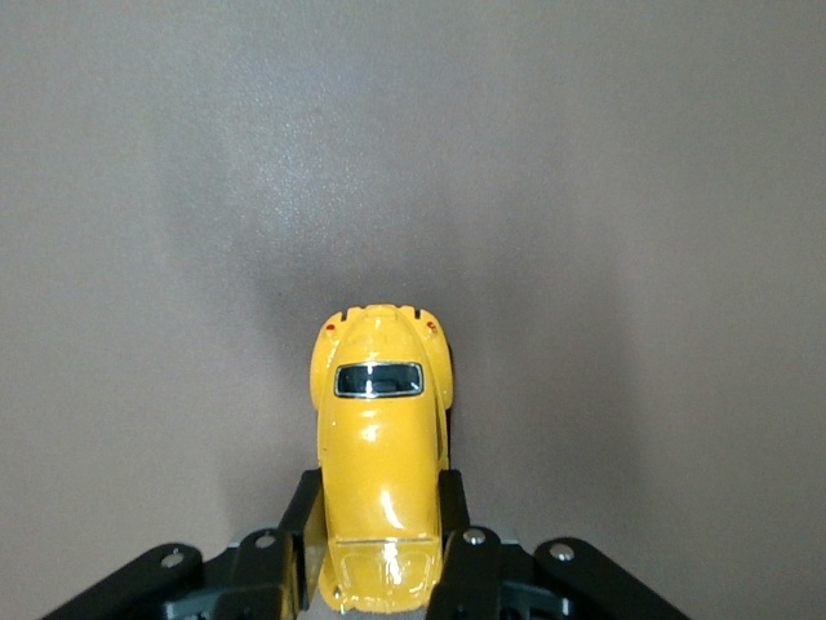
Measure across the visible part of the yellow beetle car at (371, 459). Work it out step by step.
True size ~ 3.9 cm
Edges: (319, 459), (447, 459)
Size in the image = 447 - 319 = 128 px
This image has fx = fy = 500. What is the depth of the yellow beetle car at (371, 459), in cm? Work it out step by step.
Depth = focal length * true size / size in the image = 500 * 3.9 / 128 = 15.2 cm
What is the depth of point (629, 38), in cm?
17.9
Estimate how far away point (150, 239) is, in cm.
17.5
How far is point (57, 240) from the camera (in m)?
0.174
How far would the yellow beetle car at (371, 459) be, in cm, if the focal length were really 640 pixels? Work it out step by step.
Depth = focal length * true size / size in the image = 640 * 3.9 / 128 = 19.5 cm
